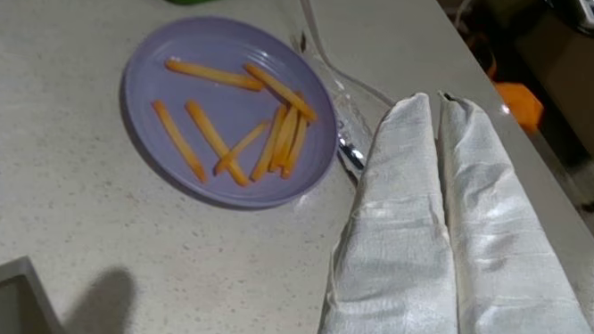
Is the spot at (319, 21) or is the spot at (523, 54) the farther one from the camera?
the spot at (523, 54)
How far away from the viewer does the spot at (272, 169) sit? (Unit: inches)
20.1 in
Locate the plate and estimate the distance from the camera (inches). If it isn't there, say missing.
(161, 74), 19.8 in
